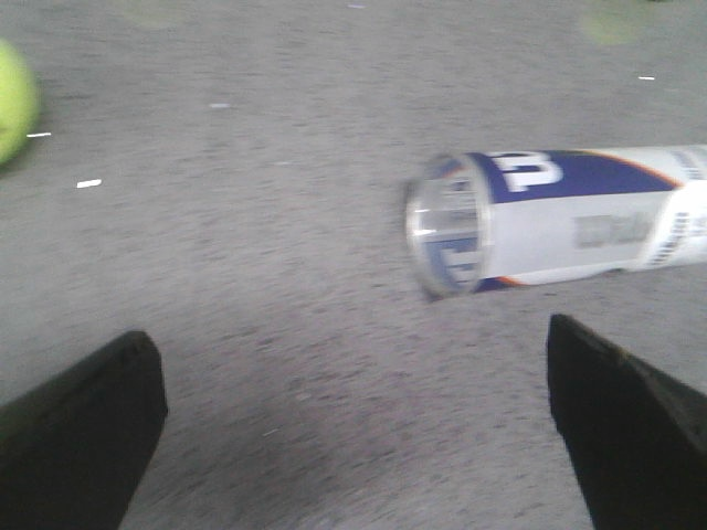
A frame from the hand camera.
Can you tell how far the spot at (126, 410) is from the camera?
Estimated at 0.091 metres.

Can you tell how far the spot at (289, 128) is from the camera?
Estimated at 0.316 metres.

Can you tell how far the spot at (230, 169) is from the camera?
Estimated at 0.293 metres.

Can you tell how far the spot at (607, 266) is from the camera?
Estimated at 0.284 metres.

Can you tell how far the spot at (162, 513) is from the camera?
Estimated at 0.220 metres.

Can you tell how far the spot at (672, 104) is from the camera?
Estimated at 0.433 metres.

